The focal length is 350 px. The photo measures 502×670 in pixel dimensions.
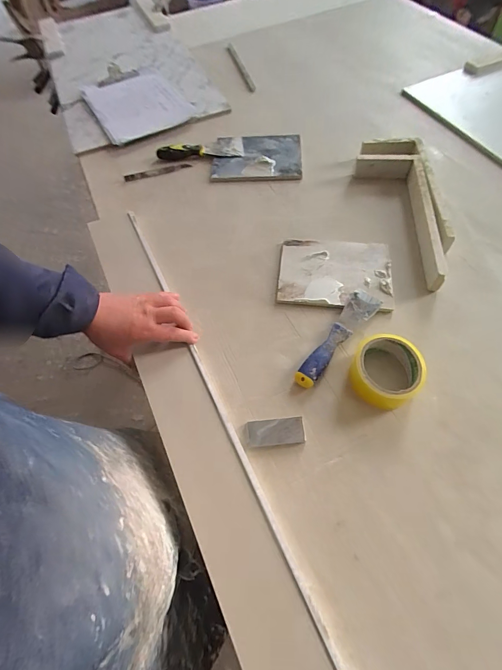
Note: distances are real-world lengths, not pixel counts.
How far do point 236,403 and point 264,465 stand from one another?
9.2cm

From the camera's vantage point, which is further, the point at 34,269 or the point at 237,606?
the point at 34,269

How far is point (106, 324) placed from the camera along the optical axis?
0.483 metres

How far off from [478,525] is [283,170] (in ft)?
2.291

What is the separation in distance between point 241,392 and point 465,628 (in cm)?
36.1

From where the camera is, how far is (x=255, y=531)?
1.365 feet

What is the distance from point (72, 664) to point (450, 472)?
1.406 ft

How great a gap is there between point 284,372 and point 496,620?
35.6 centimetres

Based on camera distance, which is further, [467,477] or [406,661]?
[467,477]

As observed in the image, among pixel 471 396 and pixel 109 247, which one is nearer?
pixel 471 396

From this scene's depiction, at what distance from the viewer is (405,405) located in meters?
0.481

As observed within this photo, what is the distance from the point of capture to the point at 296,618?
36.6cm

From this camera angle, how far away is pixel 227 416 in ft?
1.591

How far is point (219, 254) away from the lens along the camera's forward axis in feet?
2.124

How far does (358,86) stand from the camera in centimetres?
89.3

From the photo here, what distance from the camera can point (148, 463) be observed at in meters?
0.507

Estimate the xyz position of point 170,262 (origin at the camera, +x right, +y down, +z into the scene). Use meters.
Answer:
(-0.149, -0.135, 0.644)

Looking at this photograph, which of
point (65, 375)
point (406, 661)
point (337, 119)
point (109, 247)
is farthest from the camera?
point (65, 375)

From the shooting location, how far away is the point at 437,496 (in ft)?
1.392

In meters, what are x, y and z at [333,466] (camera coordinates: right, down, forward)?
(0.107, 0.172, 0.451)

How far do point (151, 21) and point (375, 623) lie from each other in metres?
1.778

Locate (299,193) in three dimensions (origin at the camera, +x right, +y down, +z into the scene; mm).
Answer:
(99, -288, 705)

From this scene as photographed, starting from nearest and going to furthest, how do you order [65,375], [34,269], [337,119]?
[34,269] < [337,119] < [65,375]
